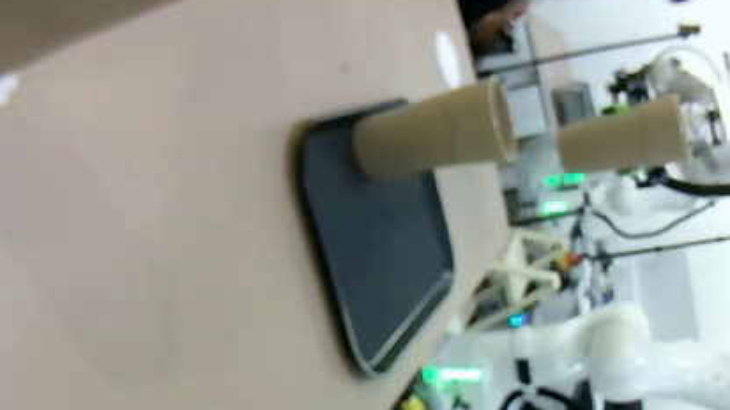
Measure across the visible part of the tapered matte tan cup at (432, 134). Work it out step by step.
Actual span ≈ 6.8 cm
Edges: (425, 101), (440, 166)
Apparent span = √((440 - 425)² + (166 - 101)²) = 67 px
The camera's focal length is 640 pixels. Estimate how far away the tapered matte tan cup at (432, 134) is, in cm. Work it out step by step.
Depth = focal length × actual span / apparent span = 640 × 6.8 / 67 = 65.0 cm
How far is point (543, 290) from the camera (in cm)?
221.0
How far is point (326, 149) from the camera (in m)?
0.613
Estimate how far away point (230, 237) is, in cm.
47.2
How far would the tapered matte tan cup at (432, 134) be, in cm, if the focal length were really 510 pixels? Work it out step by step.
Depth = focal length × actual span / apparent span = 510 × 6.8 / 67 = 51.8 cm
